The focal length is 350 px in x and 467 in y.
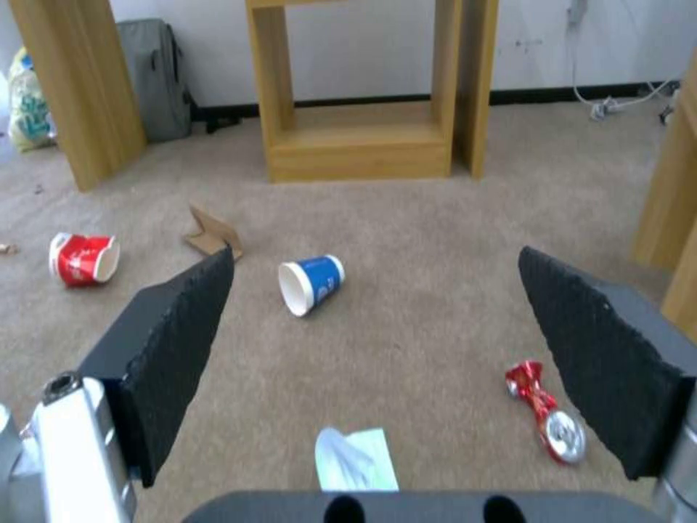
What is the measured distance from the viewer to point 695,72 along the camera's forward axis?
1.916ft

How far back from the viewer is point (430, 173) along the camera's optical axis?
1093 millimetres

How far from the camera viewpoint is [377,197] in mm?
1035

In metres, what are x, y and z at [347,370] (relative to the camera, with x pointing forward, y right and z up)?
(0.600, -0.002, -0.143)

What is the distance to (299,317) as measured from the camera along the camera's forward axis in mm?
702

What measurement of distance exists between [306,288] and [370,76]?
3.773 feet

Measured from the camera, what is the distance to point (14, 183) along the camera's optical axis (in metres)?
1.311

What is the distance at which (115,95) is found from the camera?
4.466 ft

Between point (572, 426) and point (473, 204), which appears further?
point (473, 204)

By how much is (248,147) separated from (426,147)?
73.1 centimetres

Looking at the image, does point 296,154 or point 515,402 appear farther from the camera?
point 296,154

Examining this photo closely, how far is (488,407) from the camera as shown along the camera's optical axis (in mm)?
532

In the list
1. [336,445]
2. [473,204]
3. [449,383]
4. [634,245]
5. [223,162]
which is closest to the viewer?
[336,445]

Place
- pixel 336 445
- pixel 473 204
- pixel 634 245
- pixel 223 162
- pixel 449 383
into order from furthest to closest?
pixel 223 162 > pixel 473 204 > pixel 634 245 > pixel 449 383 > pixel 336 445

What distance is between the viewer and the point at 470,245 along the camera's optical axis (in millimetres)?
838

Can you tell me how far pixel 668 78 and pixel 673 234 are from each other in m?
1.215

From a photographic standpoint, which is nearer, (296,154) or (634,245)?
(634,245)

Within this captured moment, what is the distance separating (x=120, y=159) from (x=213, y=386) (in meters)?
1.141

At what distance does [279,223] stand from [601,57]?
4.879ft

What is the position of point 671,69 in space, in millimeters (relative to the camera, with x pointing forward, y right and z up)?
(1489, 1385, 609)

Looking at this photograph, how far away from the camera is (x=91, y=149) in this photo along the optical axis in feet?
4.084

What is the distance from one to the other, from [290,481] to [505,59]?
5.149ft

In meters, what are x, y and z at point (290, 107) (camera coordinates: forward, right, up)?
(1.381, -0.231, 0.448)
